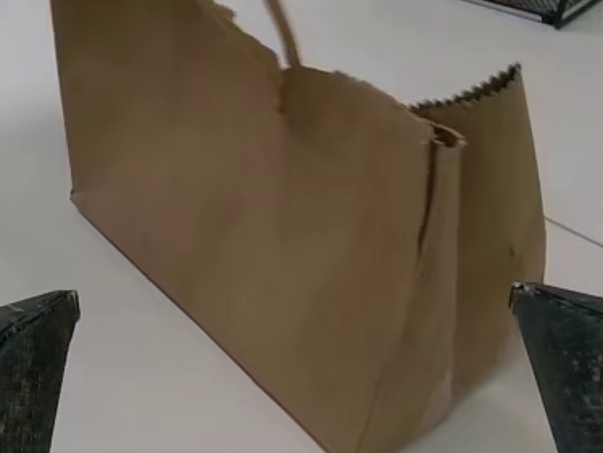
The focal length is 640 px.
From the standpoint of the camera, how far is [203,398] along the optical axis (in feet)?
0.781

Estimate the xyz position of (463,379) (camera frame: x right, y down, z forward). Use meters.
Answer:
(0.057, 0.055, 0.231)

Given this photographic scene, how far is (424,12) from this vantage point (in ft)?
1.699

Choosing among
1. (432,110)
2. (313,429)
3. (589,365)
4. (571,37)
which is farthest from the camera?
(571,37)

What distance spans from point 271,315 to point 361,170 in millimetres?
74

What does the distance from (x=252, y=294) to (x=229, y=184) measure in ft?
0.134

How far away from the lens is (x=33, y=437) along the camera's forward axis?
0.078 metres

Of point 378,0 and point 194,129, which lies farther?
point 378,0

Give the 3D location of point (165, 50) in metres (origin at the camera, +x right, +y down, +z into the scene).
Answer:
(-0.049, -0.062, 0.223)

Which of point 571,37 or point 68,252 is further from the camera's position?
point 571,37

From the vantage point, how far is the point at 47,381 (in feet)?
0.278

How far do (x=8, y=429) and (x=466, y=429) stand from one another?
191 millimetres

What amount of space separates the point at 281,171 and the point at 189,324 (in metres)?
0.100

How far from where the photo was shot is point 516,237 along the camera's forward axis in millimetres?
204

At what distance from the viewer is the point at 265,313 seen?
0.739 feet

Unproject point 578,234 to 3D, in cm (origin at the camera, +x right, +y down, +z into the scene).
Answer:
(12.9, 0.4, 31.3)

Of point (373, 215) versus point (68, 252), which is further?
point (68, 252)

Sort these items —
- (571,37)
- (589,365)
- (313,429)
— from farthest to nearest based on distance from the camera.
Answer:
(571,37) → (313,429) → (589,365)

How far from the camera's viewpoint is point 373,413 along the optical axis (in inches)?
7.81

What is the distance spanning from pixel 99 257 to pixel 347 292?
155 mm

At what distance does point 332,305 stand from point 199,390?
77 mm

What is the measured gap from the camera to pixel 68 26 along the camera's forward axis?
0.265 m

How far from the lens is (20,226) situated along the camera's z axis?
1.032 feet
